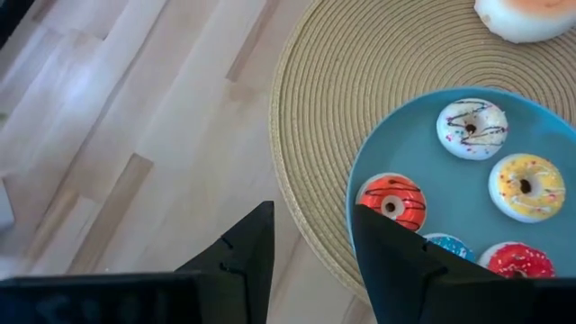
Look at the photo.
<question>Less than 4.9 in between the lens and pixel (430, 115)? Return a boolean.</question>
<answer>False</answer>
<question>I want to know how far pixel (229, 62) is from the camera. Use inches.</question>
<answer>About 10.5 in</answer>
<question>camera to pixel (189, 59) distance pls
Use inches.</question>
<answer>About 10.7 in</answer>
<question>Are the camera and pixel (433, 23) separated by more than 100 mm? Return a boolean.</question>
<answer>True</answer>
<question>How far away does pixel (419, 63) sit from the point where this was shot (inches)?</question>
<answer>About 9.9 in</answer>
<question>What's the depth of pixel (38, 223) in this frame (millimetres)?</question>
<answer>About 249 mm</answer>
